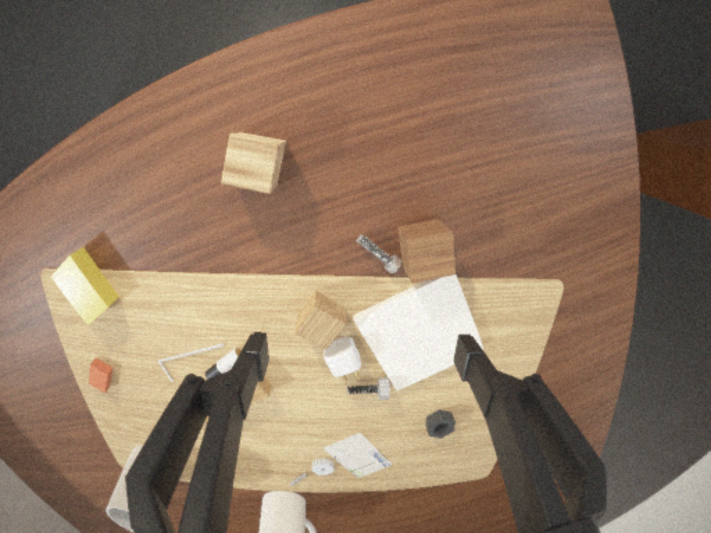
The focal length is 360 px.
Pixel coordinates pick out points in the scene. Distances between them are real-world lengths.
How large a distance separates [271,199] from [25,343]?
40.4 cm

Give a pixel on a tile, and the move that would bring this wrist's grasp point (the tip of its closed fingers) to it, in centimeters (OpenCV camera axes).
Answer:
[417, 329], offset (5.6, 2.3, 17.6)

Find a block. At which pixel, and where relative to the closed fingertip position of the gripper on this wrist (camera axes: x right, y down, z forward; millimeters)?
[427,250], offset (52, -50, 116)

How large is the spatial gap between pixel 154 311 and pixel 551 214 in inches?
15.94

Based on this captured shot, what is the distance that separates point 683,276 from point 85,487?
8.338ft

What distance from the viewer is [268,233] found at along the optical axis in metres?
0.298

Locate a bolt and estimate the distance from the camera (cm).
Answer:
(381, 254), 30.1 cm

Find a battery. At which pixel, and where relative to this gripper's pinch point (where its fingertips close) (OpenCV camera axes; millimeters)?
[222,364], offset (-135, 60, 171)

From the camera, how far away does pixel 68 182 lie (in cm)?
25.9

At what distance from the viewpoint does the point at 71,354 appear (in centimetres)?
32.9

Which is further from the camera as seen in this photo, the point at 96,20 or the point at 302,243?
the point at 96,20

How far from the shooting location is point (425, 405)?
38.7cm

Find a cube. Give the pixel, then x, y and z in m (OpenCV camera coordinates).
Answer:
(321,321), at (-0.029, 0.046, 0.295)

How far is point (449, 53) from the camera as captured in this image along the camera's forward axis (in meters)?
0.249

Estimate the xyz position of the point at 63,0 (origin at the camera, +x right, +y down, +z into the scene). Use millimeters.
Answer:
(-1070, -973, 718)

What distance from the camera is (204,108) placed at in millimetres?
252

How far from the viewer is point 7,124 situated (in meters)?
0.856

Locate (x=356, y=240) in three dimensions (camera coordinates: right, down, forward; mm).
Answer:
(1, -22, 306)

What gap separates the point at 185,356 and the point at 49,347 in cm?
21.0

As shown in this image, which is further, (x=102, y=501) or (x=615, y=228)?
(x=102, y=501)

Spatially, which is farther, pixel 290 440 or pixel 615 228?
pixel 290 440

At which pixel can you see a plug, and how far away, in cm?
[343, 357], 31.5 cm

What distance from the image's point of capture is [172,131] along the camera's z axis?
10.09 inches
